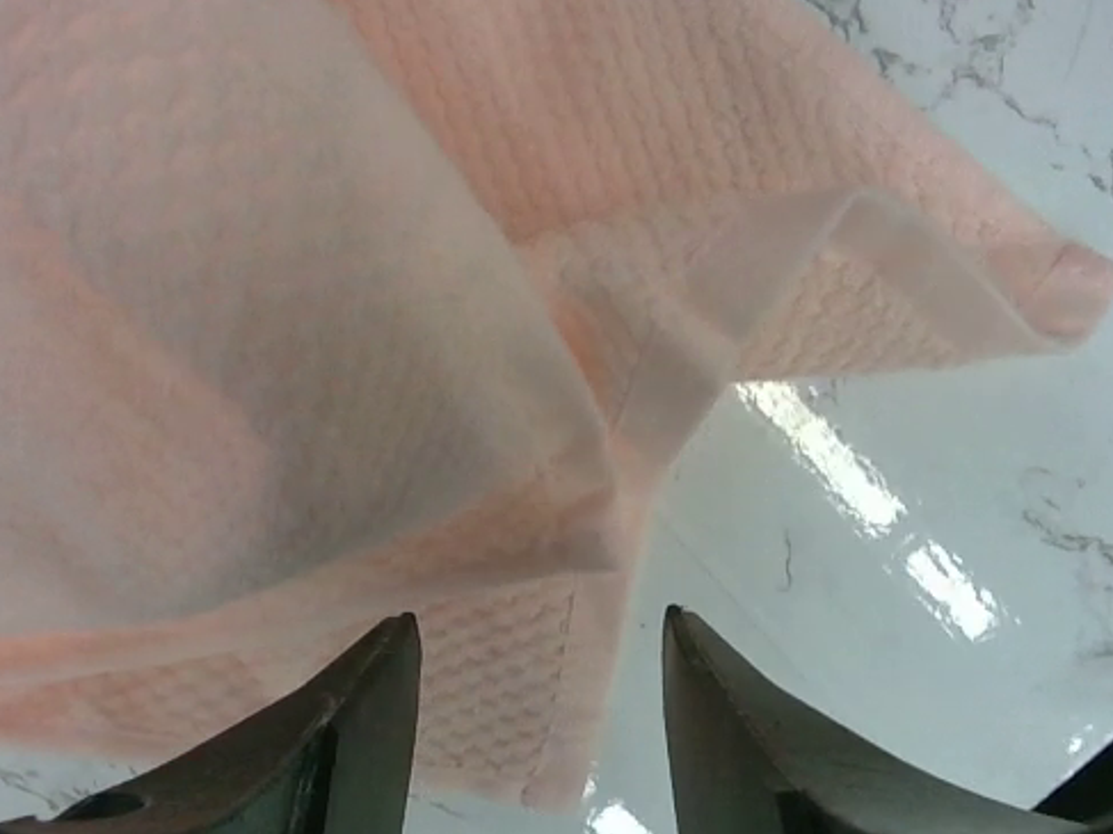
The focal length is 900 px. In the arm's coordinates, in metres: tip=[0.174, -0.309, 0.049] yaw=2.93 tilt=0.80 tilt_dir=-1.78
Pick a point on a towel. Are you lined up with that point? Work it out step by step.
Towel: at (257, 316)
Where the gripper would land if lowered vertically: (538, 601)
Offset right in the image ≈ -0.051 m
Offset up in the image ≈ 0.055 m
Image right, in the arm's axes = (cos(yaw), sin(yaw)) = (cos(2.93), sin(2.93)) = (-0.978, 0.210)
Image up, in the arm's axes = (-sin(yaw), cos(yaw)) = (-0.210, -0.978)
Move = offset right * image right + offset up * image up = -0.051 * (-0.978, 0.210) + 0.055 * (-0.210, -0.978) = (0.038, -0.065) m
New position = tip + move = (0.174, -0.309) + (0.038, -0.065) = (0.212, -0.374) m
Distance to move = sqrt(0.038^2 + (-0.065)^2) = 0.075 m
Lined up (within 0.02 m)? 0.075 >= 0.02, so no
